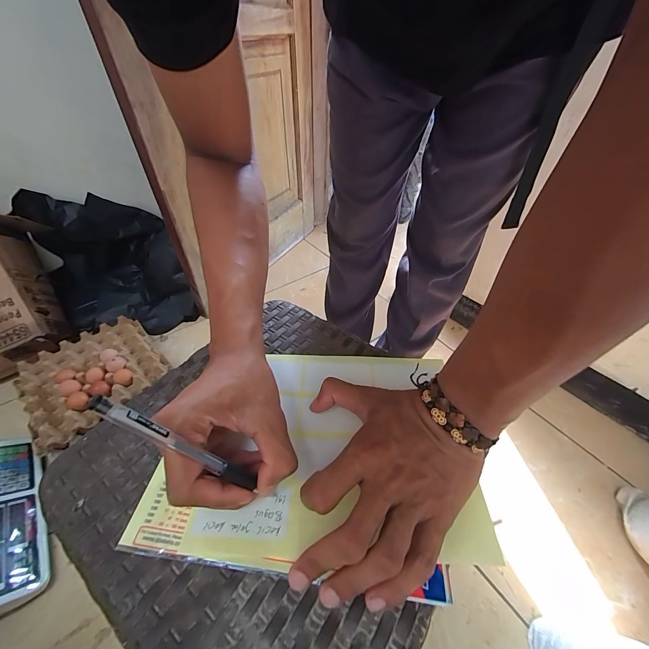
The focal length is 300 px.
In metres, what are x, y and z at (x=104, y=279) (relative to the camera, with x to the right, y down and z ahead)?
(-0.753, -0.154, 1.029)

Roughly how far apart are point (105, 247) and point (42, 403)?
543 mm

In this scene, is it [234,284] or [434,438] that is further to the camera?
[234,284]

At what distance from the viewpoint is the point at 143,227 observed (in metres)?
1.084

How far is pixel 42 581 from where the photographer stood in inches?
20.55

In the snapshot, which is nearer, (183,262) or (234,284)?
(234,284)

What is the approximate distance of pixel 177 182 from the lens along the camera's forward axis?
748 mm

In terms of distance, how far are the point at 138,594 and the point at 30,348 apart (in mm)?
921

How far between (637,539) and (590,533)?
0.229 ft

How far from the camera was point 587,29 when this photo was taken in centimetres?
29.7

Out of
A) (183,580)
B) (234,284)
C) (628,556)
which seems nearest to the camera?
(183,580)

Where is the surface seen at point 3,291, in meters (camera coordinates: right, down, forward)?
(-0.834, -0.085, 0.781)

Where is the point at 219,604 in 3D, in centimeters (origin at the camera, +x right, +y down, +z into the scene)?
(-6.2, 16.6, 17.8)

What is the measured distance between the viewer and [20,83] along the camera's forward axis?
0.788 m

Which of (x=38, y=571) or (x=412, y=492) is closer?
(x=412, y=492)

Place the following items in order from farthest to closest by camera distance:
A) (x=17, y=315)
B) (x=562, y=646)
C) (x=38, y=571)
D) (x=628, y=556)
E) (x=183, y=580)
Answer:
(x=17, y=315), (x=628, y=556), (x=38, y=571), (x=562, y=646), (x=183, y=580)

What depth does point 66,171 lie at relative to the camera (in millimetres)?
906

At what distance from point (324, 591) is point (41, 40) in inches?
52.42

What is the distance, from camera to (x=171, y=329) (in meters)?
0.986

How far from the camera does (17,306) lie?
0.786 m

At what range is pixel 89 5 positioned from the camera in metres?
0.511

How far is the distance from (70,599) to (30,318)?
0.653 meters

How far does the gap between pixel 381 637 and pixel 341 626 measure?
0.023 m
